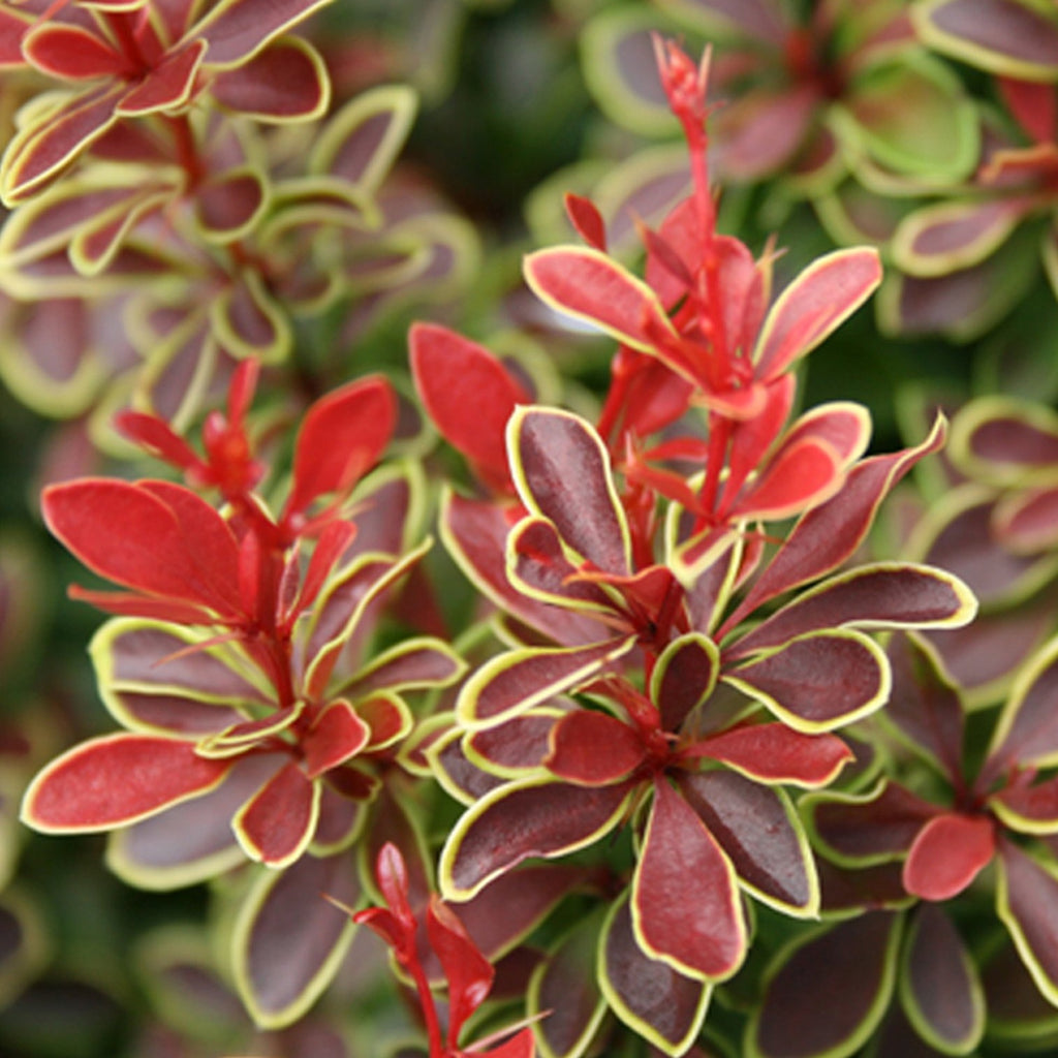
What is the distance between the camera and the burgundy leaf at x=867, y=605, in centimeters? 18.9
Work out how long the red leaf at x=834, y=525 is. Measure in centimeters. 2.8
Which object, the rosette of leaves at x=250, y=674 or the burgundy leaf at x=867, y=605, has the longer longest side? rosette of leaves
